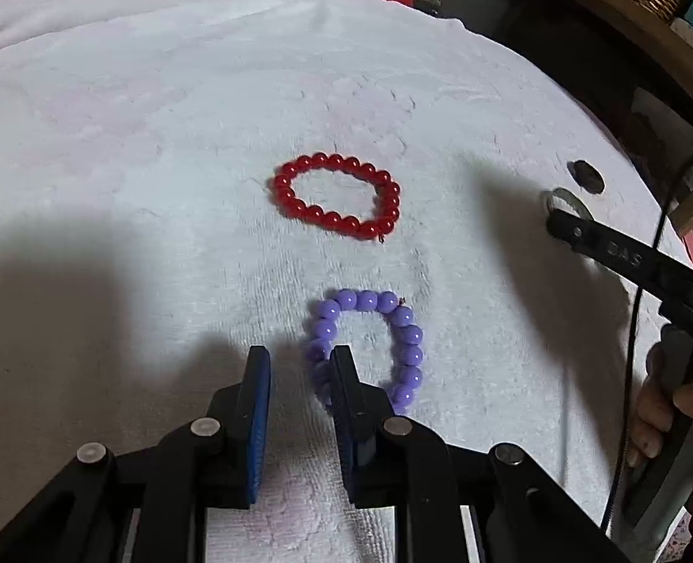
<question>Could you estimate how far the spot at x=298, y=280 is from the camera? Measure in mm.</question>
<answer>158</answer>
<question>Please report the distance between the lens and the spot at x=391, y=375. Measure in mm.</question>
<answer>147</answer>
<question>What's the depth to the spot at x=284, y=542? Measure in mm.</question>
<answer>103</answer>
<question>How far into the scene is the spot at x=314, y=123, counting from the camera? Measure in mm.</question>
<answer>217</answer>
<question>Quick one: how much further out is the spot at x=531, y=97 than the spot at x=484, y=335? Measure in mm.</question>
<answer>236</answer>
<question>Under 100 millimetres from the camera, the spot at x=428, y=238? (yes/no)</question>
<answer>no</answer>
<question>For the log: distance between the spot at x=531, y=97 and the spot at x=314, y=123? Measure in mm.</question>
<answer>362</answer>
